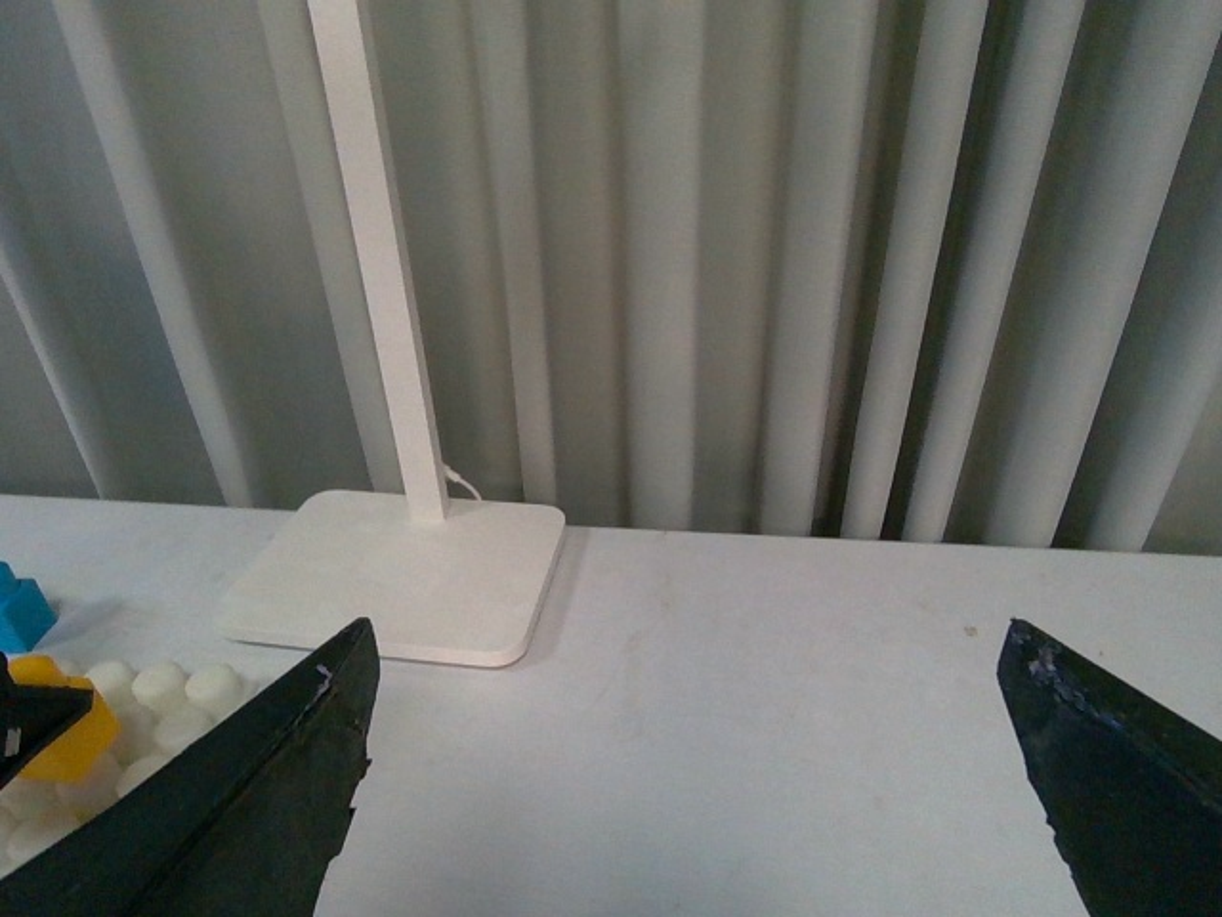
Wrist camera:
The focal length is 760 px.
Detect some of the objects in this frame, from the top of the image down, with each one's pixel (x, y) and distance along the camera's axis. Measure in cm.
white lamp stand: [442, 579]; 49.1 cm
blue block: [25, 614]; 45.3 cm

